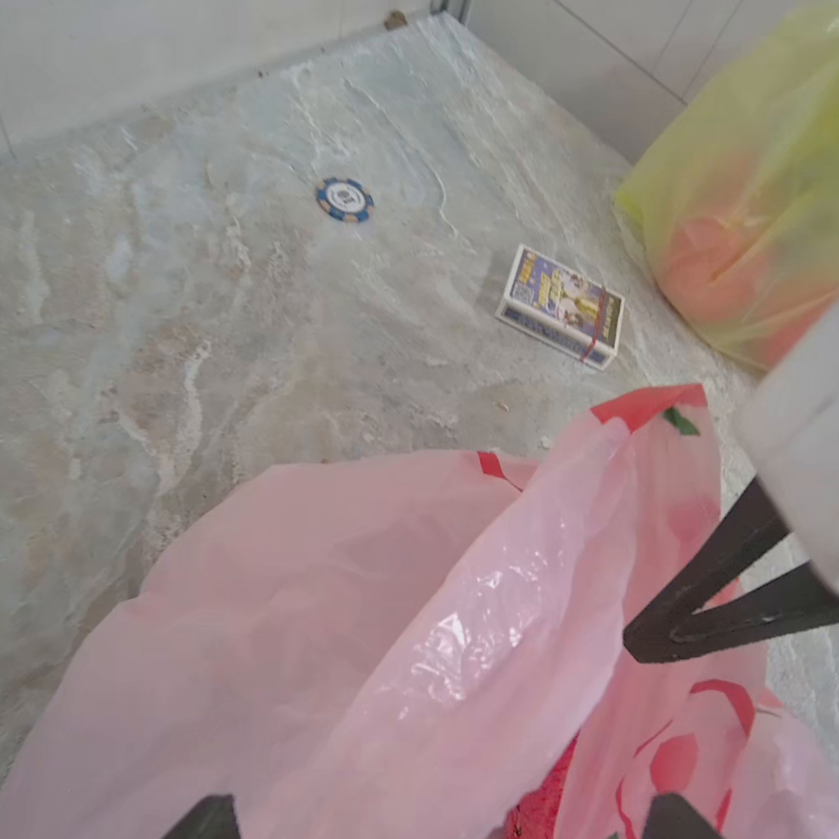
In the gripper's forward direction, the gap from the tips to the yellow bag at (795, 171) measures 355 mm.
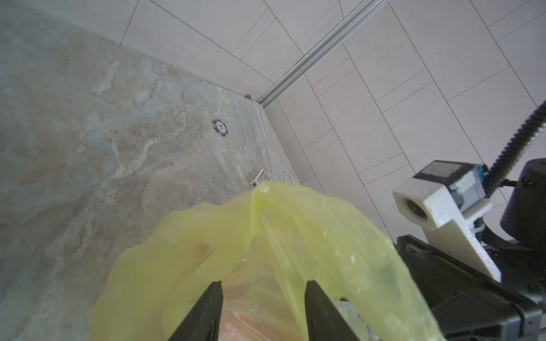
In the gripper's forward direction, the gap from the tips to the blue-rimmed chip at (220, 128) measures 340 mm.
